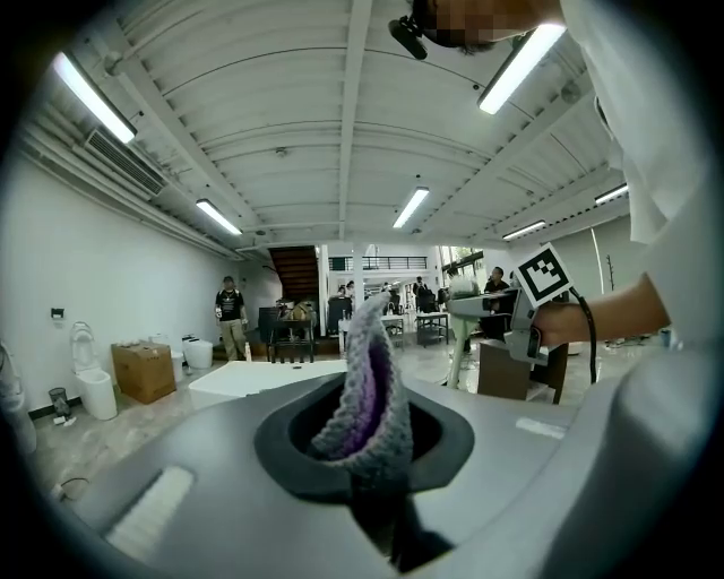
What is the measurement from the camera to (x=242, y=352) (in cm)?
289.7

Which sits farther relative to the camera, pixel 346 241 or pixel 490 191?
pixel 346 241

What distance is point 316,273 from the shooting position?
4680 millimetres

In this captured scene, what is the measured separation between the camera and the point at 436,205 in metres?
2.948

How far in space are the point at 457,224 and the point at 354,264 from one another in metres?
2.667

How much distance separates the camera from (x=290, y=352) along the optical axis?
10.751ft

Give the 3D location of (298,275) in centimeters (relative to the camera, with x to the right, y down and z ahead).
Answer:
(-181.7, -35.1, 460.8)

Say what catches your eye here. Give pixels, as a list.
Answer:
- grey-purple cloth [364,385]

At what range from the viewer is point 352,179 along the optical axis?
2.195 metres

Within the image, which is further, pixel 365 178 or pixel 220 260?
pixel 220 260

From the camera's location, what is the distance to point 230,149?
1297 mm

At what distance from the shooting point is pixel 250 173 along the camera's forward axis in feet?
5.737

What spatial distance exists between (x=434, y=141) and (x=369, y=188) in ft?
3.839

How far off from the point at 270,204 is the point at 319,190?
90.3cm

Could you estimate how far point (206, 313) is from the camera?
2.965 m

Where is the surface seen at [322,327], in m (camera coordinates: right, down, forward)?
(-0.924, 0.917, 3.838)

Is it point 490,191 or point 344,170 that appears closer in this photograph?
point 344,170

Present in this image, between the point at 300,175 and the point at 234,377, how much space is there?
242.7 cm
